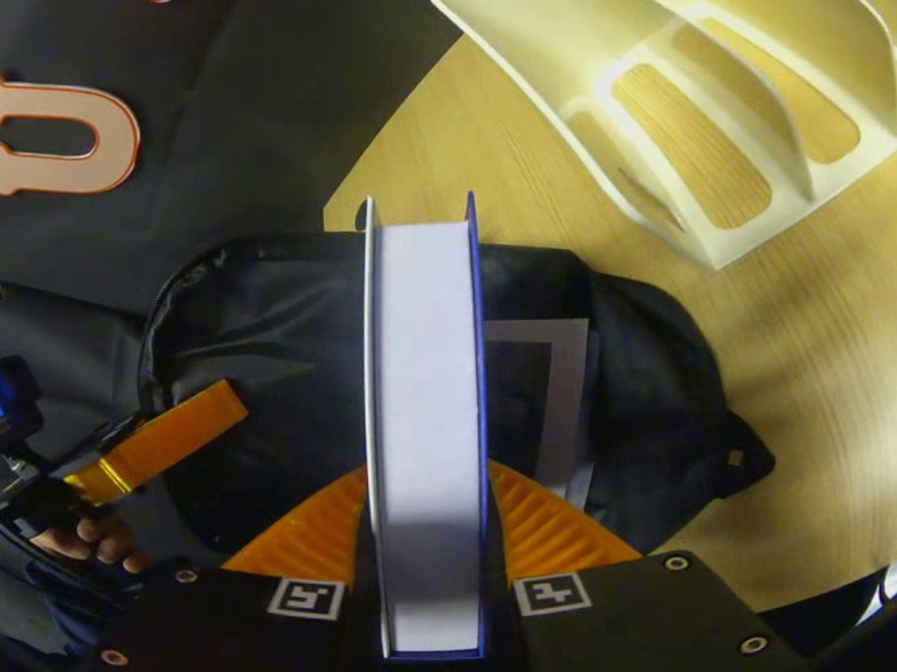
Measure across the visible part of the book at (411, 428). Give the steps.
Actual size ≈ 3.4 cm
Opposite edges: (366, 430), (487, 427)
Size in the image = √((487 − 366)² + (430 − 427)²) = 121 px
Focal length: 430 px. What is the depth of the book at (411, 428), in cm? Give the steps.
Depth = focal length × actual size / size in the image = 430 × 3.4 / 121 = 12.1 cm
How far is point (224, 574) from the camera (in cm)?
6.3
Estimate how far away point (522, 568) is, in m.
0.075
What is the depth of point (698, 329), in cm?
21.9
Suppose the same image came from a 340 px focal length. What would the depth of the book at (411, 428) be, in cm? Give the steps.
Depth = focal length × actual size / size in the image = 340 × 3.4 / 121 = 9.6 cm
